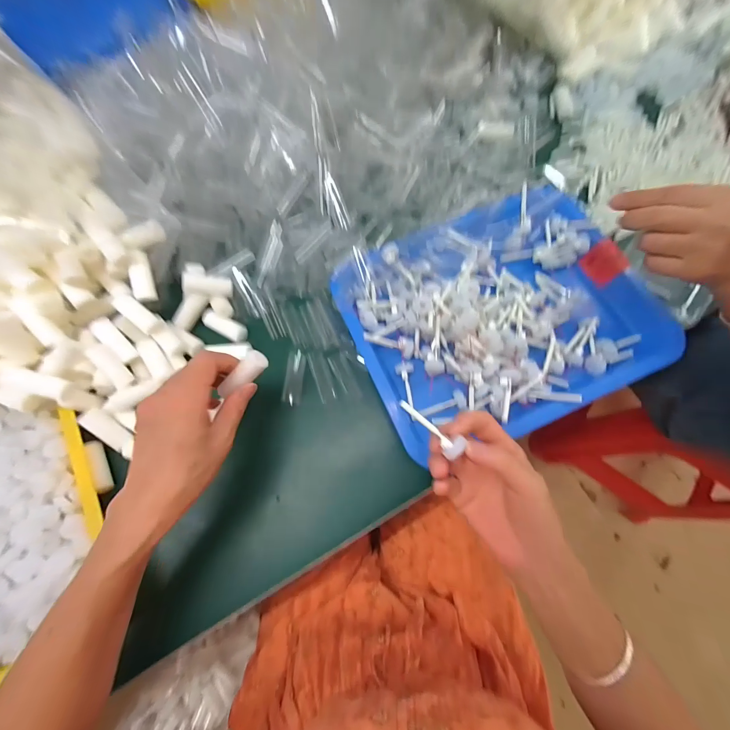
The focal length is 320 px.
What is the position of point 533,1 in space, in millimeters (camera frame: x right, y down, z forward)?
(233, -502, 448)

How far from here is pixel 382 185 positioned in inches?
16.45

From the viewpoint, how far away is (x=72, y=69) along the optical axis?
0.483 metres

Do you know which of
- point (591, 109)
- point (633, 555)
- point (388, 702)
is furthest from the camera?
point (633, 555)

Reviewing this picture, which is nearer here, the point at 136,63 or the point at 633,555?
the point at 136,63

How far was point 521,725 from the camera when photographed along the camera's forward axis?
23.0 centimetres

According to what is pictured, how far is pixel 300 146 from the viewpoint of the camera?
0.375 metres

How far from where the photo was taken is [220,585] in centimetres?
35.0

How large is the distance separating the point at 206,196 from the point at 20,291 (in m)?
0.205

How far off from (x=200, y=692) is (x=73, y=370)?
654 mm

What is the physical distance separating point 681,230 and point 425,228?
0.791 ft

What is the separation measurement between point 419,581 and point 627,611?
0.921 meters

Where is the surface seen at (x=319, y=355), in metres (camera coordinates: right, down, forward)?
(-0.053, -0.011, 0.375)

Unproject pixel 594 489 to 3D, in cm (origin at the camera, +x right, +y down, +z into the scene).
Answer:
(70.0, 37.9, 99.1)

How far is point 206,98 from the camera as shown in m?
0.354

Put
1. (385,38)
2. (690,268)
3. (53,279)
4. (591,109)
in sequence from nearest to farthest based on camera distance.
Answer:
(690,268) < (53,279) < (385,38) < (591,109)

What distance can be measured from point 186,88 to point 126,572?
1.525 feet

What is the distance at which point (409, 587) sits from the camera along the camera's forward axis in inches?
18.60

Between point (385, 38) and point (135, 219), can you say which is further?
point (385, 38)

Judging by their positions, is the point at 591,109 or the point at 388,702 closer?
the point at 388,702

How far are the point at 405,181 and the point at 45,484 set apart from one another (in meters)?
0.516

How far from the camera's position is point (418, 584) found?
0.468 m

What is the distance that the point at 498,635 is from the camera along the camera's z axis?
0.414 metres
